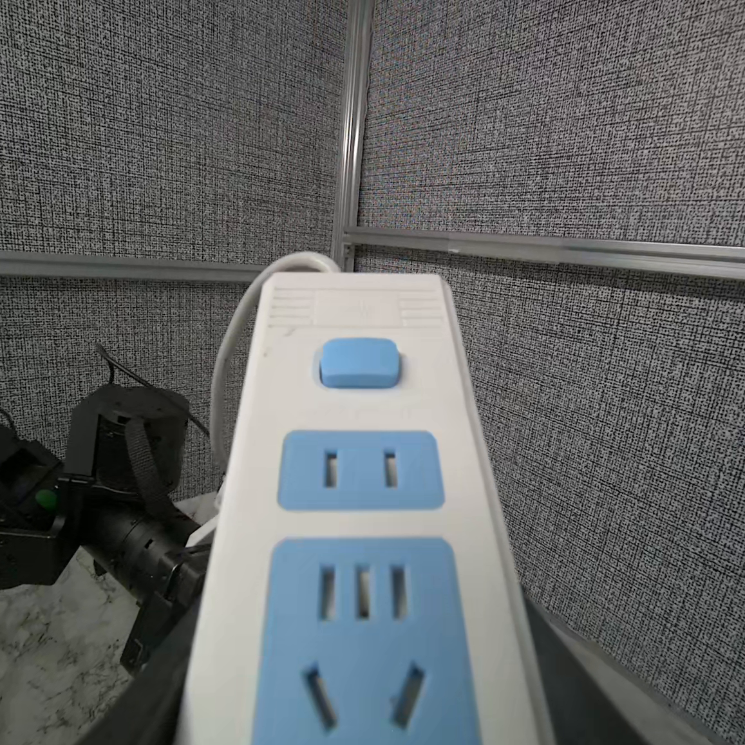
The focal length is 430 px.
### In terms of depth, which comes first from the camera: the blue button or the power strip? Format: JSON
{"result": "power strip"}

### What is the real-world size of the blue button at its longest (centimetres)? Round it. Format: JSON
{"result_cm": 2}

